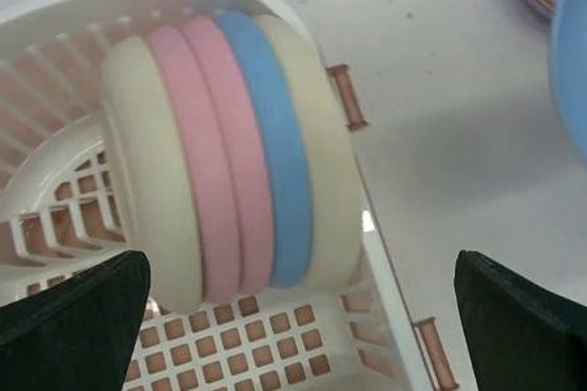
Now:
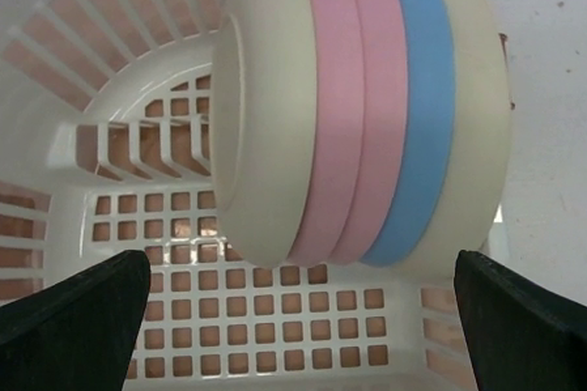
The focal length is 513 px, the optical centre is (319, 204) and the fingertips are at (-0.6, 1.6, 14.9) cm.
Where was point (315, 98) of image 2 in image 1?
[185, 160]
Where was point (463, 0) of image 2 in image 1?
[292, 51]
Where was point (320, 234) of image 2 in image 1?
[223, 271]
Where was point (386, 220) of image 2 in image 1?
[276, 247]
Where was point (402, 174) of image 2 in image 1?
[276, 207]
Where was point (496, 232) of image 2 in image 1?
[370, 240]
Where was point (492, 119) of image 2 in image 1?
[337, 146]
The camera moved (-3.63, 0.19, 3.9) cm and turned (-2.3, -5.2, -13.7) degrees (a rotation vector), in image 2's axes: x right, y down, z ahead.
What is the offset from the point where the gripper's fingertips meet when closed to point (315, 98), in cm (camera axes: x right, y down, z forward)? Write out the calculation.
Match in image 1: (185, 160)
Lens distortion: small
Corrected for the turn = (185, 160) rotated by (2.3, 5.2, 13.7) degrees = (249, 116)
Disparity in x = 249 − 315 = -66 px
Pixels from centre = 249 − 319 = -70 px
Depth = (focal length × move right − pixels from centre × move ahead) / disparity = (513 × (-3.63) − (-70) × 3.9) / (-66) = (-1862.19 − (-273)) / (-66) = -1589.19 / (-66) = 24.1 cm
Right of the camera = (x − centre x) × depth / focal length = (315 − 319) × 24.1 / 513 = -0.2 cm
Down from the camera = (y − centre y) × depth / focal length = (98 − 204) × 24.1 / 513 = -5.0 cm
Offset = (right, down, depth) − fingertips = (-0.2, -5.0, 24.1) − (-0.6, 1.6, 14.9) = (0.4, -6.6, 9.2) cm
Between the fingers? no
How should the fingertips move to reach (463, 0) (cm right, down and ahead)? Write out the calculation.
Match in image 1: (292, 51)
Lens distortion: small
Corrected for the turn = (292, 51) rotated by (2.3, 5.2, 13.7) degrees = (378, 32)
Disparity in x = 378 − 463 = -85 px
Pixels from centre = 378 − 319 = 59 px
Depth = (focal length × move right − pixels from centre × move ahead) / disparity = (513 × (-3.63) − 59 × 3.9) / (-85) = (-1862.19 − 230.1) / (-85) = -2092.29 / (-85) = 24.6 cm
Right of the camera = (x − centre x) × depth / focal length = (463 − 319) × 24.6 / 513 = 6.9 cm
Down from the camera = (y − centre y) × depth / focal length = (0 − 204) × 24.6 / 513 = -9.8 cm
Offset = (right, down, depth) − fingertips = (6.9, -9.8, 24.6) − (-0.6, 1.6, 14.9) = (7.5, -11.4, 9.7) cm
Between the fingers? no
